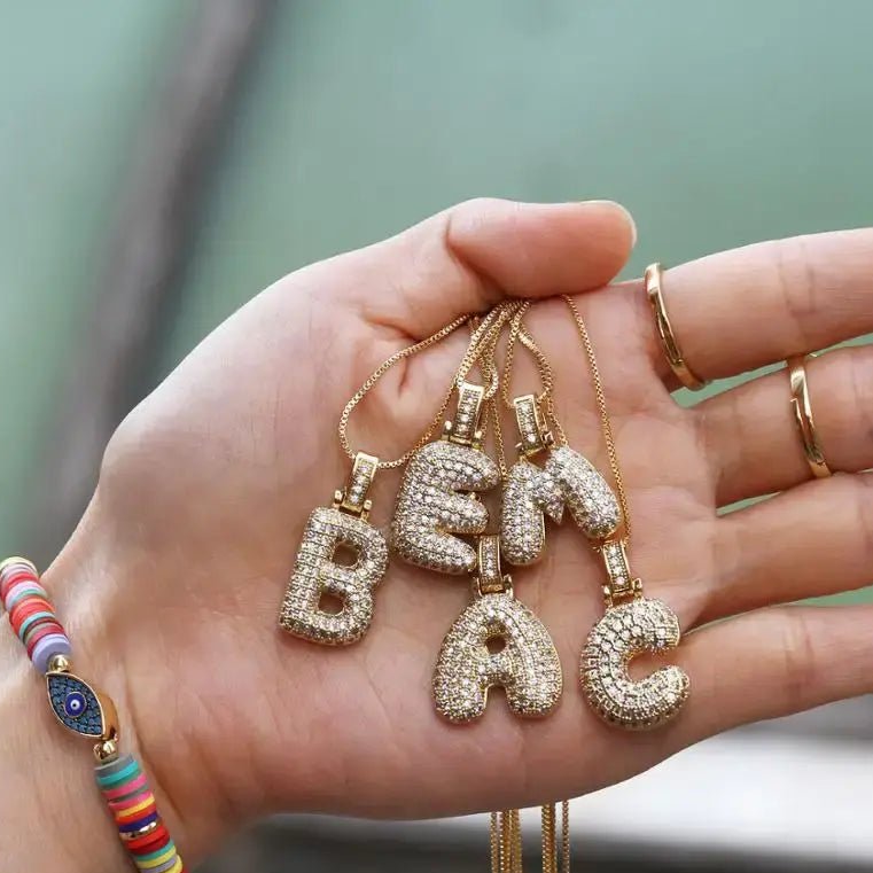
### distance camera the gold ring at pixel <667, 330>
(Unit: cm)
34.1 centimeters

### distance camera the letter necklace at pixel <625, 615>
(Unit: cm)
33.9 centimeters

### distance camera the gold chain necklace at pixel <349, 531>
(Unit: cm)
34.4 centimeters

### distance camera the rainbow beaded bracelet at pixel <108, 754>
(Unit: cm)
33.4 centimeters

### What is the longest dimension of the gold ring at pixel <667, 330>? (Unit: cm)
2.1 centimeters

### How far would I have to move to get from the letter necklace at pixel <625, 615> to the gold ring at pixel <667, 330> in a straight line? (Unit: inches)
1.9 inches

